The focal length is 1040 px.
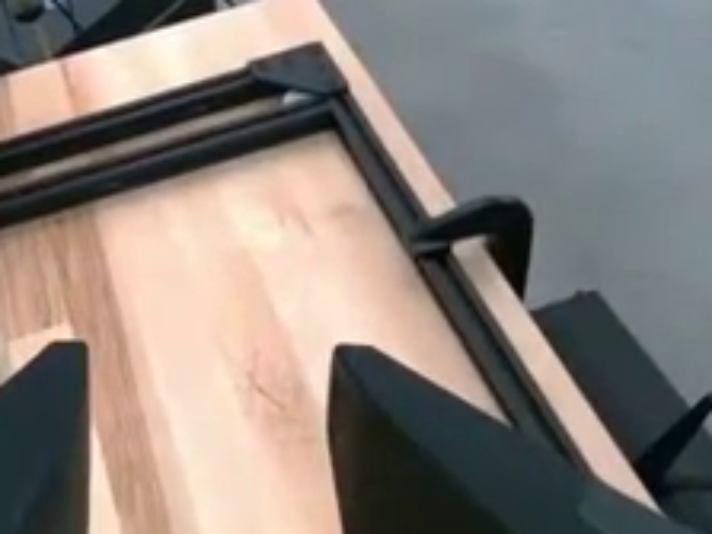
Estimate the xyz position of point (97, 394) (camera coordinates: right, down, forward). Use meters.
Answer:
(-0.162, 0.081, 0.638)

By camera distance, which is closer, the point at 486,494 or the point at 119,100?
the point at 486,494

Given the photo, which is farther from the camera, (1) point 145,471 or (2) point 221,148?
(2) point 221,148

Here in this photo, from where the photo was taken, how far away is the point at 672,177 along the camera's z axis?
6.466 ft

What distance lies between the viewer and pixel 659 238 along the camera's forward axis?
1.88 meters

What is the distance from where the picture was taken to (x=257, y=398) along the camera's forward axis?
0.64 m

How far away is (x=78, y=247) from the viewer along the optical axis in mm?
720

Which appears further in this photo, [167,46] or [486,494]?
[167,46]

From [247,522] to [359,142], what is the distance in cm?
29.8

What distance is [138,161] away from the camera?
0.76 metres

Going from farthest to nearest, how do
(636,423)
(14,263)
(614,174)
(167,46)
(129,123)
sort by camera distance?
(614,174) > (636,423) > (167,46) > (129,123) > (14,263)

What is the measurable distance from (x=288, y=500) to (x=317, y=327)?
0.12 metres

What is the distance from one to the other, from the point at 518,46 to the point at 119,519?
1799 millimetres

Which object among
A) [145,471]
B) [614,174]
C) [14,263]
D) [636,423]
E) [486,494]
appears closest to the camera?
[486,494]

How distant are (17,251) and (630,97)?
5.283 ft

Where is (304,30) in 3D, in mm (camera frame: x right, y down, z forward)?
(-44, -196, 862)

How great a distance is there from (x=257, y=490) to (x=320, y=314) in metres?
0.13

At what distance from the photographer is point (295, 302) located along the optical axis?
68.5cm

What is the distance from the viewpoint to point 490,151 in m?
2.03

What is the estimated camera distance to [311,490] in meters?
0.60

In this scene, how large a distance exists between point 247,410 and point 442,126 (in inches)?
59.34

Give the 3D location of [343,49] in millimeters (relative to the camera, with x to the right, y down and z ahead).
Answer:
(-12, -172, 831)

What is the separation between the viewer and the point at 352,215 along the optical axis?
2.404ft
